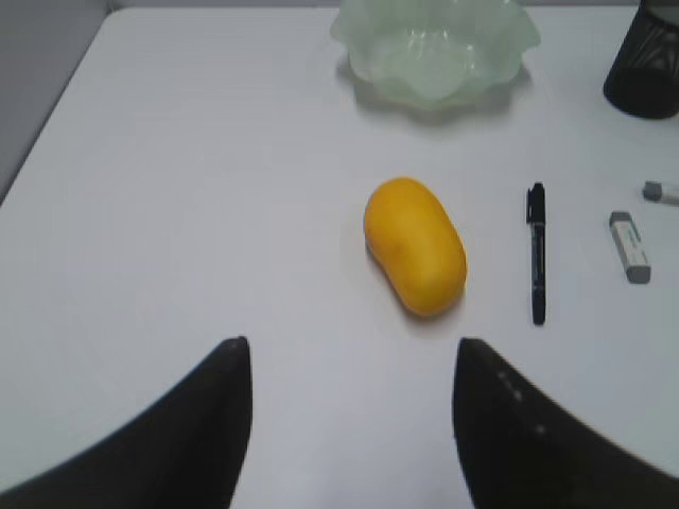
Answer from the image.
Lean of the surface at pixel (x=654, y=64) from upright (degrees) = 4°
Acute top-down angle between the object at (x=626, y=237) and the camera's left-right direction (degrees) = 87°
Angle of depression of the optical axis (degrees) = 53°
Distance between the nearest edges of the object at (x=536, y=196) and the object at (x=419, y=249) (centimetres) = 5.9 cm
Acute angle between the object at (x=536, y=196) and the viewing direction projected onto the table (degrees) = 12°
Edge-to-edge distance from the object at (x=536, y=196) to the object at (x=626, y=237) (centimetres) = 5.2 cm
